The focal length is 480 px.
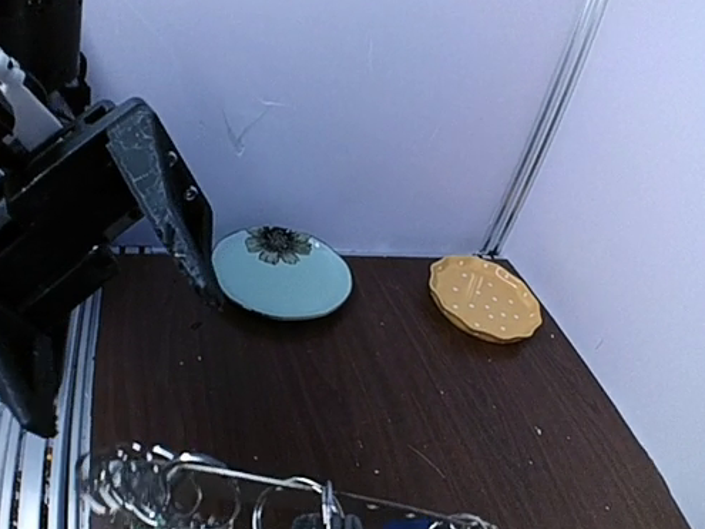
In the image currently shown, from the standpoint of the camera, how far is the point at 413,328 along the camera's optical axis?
0.667m

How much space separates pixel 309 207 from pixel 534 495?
536mm

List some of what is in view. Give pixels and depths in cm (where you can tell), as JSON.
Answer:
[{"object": "keyring", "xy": [215, 472]}, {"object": "pale blue plate", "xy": [282, 273], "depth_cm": 67.6}]

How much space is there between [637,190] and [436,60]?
1.177 feet

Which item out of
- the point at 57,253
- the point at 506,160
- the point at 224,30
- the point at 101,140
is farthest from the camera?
the point at 506,160

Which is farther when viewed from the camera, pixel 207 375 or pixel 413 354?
pixel 413 354

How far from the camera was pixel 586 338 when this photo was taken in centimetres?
72.3

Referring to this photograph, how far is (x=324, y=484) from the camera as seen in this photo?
1.431 feet

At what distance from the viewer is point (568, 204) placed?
2.522 ft

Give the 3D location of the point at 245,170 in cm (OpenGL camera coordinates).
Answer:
(-15.8, 14.0, -69.9)

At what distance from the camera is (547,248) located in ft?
2.674

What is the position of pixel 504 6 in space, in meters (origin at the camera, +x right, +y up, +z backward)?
(0.238, 0.394, -0.647)

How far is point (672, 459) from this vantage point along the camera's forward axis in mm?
539

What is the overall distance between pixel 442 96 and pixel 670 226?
15.52 inches

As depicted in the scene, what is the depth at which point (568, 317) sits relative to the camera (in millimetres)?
759

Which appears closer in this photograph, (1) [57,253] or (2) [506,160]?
(1) [57,253]

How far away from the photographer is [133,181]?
0.153 meters

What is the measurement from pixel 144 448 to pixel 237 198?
415mm
